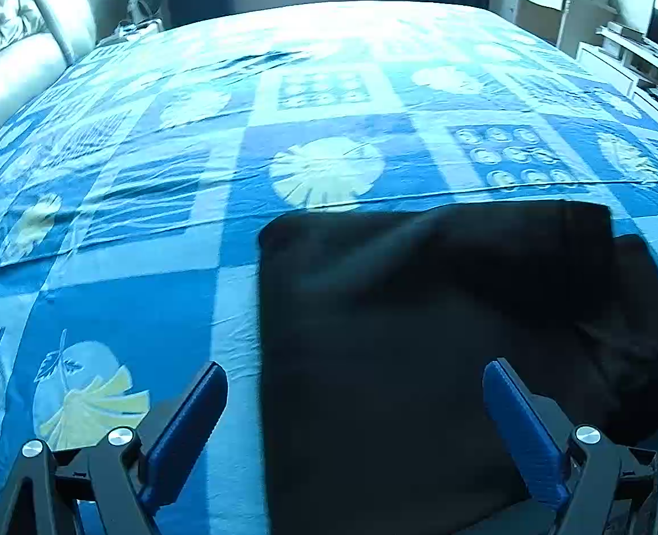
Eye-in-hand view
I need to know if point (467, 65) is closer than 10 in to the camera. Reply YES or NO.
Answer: NO.
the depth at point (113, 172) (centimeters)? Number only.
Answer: 42
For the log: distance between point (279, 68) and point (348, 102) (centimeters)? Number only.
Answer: 23
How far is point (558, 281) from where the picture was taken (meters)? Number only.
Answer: 0.19
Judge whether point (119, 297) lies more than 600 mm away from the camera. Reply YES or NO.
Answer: NO.
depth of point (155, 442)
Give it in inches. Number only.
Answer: 3
